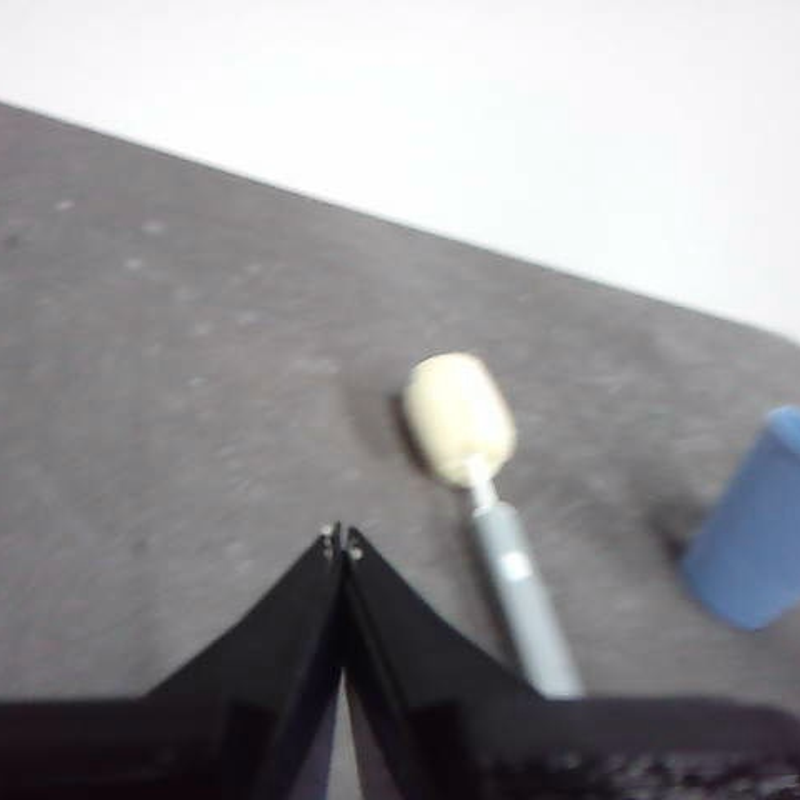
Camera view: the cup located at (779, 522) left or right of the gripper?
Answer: Right!
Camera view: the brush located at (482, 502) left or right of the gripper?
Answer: Right!
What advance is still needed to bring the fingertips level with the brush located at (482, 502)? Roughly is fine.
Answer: Still 10 inches.
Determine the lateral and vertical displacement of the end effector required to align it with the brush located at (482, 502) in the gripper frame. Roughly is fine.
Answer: Shift 3 inches to the right and 5 inches down.
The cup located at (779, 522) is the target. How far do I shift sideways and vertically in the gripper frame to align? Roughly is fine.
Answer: In the tool frame, pointing the fingers straight at the cup located at (779, 522) calls for a shift of 9 inches to the right and 5 inches down.
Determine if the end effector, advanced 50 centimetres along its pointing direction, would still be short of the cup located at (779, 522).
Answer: No
